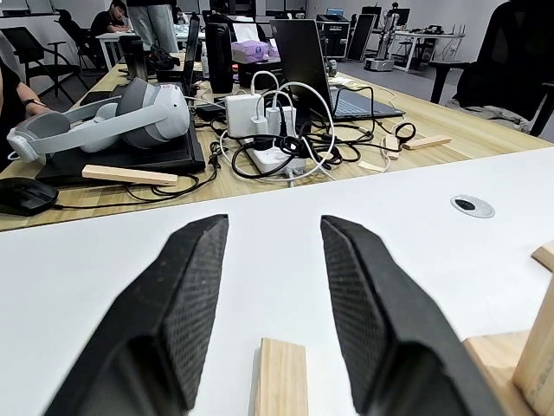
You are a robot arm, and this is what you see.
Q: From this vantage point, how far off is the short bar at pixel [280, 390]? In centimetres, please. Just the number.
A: 19.9
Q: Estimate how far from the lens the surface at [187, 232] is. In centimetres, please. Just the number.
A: 7.6
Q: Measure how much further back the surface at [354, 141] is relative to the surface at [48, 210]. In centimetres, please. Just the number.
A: 26.7
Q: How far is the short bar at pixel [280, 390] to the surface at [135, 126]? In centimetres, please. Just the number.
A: 46.3
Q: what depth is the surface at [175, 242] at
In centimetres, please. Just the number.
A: 7.2
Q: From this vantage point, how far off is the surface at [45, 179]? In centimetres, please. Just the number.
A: 44.5
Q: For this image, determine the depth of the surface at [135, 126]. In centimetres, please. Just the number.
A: 46.2
